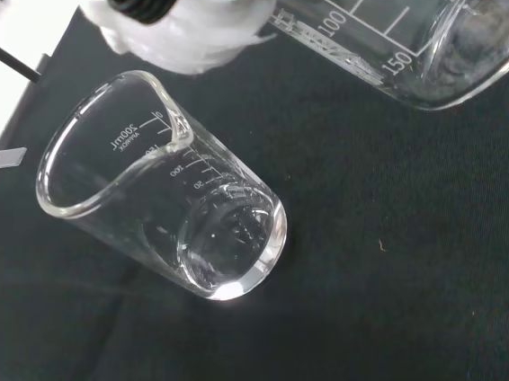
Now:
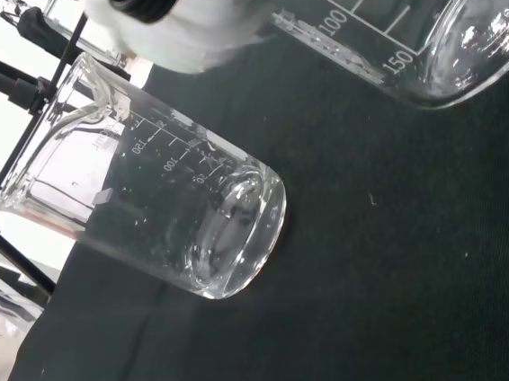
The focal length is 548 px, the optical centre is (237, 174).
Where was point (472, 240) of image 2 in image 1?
[478, 303]
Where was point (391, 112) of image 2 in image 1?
[396, 169]
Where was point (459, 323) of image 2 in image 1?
[469, 367]
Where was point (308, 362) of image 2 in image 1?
[323, 374]
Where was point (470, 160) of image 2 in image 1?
[475, 236]
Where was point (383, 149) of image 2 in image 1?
[390, 202]
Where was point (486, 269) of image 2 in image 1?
[491, 329]
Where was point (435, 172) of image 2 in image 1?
[443, 238]
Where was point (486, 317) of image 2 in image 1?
[491, 366]
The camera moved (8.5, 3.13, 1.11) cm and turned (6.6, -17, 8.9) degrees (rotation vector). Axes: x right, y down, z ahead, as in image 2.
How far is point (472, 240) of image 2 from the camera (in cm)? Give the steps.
In image 1: (478, 303)
Lens distortion: small
Without the rotation = (478, 303) rotated by (-6.6, 17, -8.9) degrees = (752, 344)
Disparity in x = 752 − 472 = 280 px
Pixels from centre = 752 − 237 = 515 px
Depth = (focal length × move right − pixels from centre × move ahead) / disparity = (548 × 8.5 − 515 × 1.11) / 280 = (4658 − 571.65) / 280 = 4086.35 / 280 = 14.6 cm
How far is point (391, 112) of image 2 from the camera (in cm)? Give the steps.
In image 1: (396, 169)
Lens distortion: small
Without the rotation = (396, 169) rotated by (-6.6, 17, -8.9) degrees = (598, 194)
Disparity in x = 598 − 391 = 207 px
Pixels from centre = 598 − 237 = 361 px
Depth = (focal length × move right − pixels from centre × move ahead) / disparity = (548 × 8.5 − 361 × 1.11) / 207 = (4658 − 400.71) / 207 = 4257.29 / 207 = 20.6 cm
